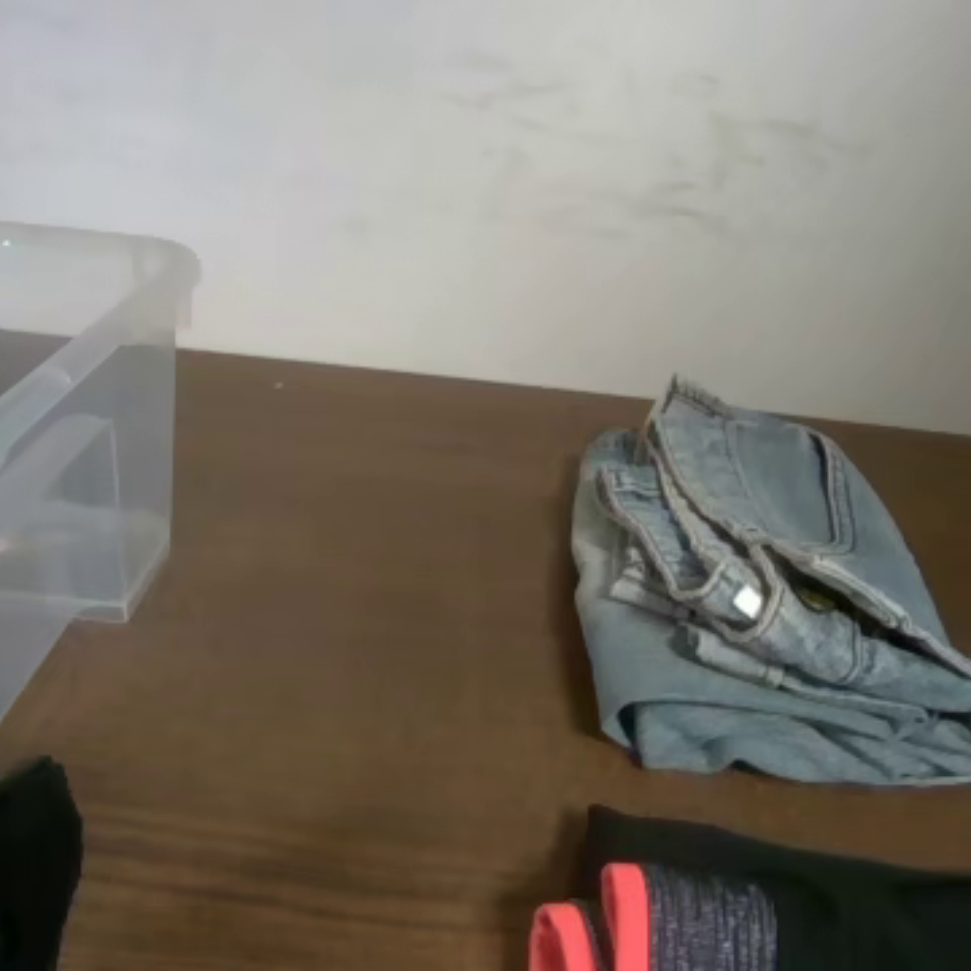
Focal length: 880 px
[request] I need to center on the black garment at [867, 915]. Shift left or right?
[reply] right
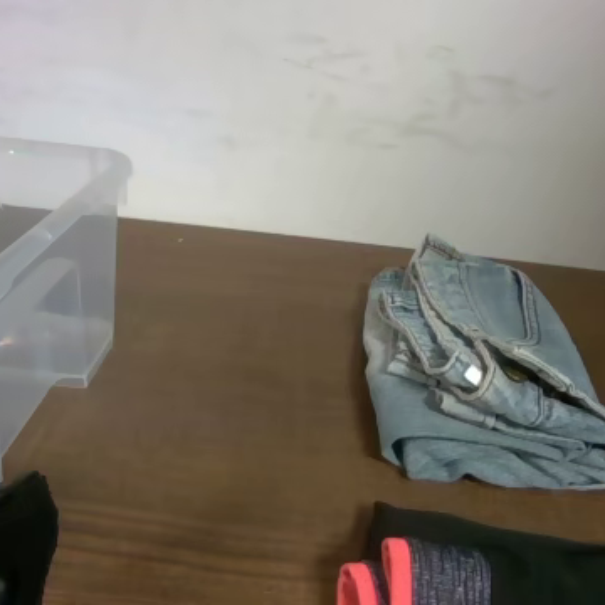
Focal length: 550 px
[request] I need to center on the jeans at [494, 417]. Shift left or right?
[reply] right
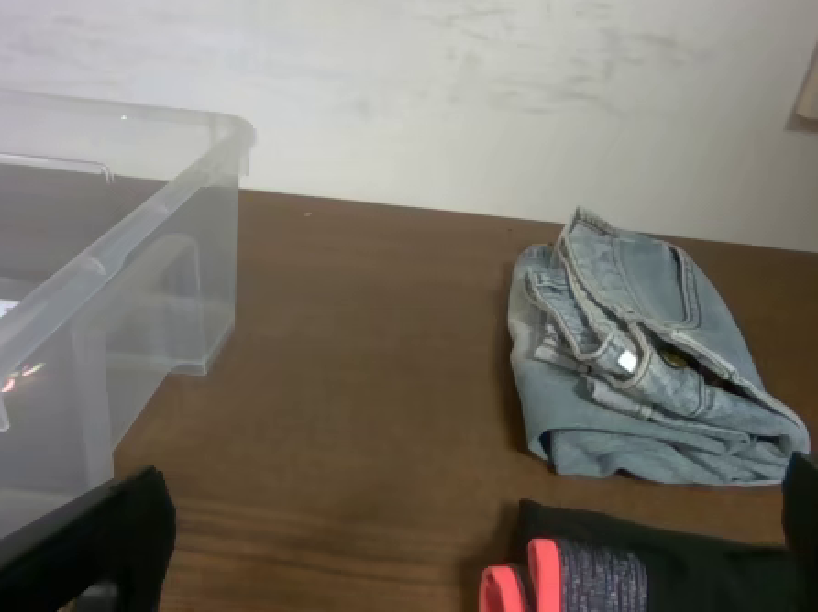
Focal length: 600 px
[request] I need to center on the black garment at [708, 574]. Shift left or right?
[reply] right
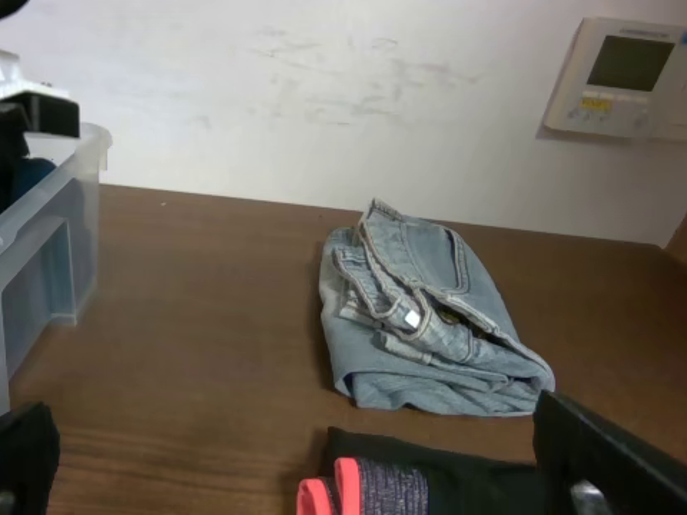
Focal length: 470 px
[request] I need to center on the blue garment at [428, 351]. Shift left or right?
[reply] right
